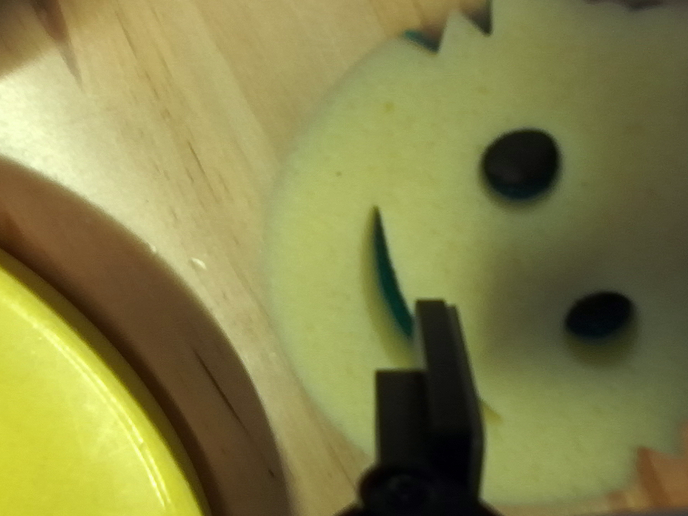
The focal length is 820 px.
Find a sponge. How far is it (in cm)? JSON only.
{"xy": [531, 229], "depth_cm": 17.0}
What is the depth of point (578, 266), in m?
0.171
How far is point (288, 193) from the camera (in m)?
0.178
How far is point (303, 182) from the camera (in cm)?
17.6
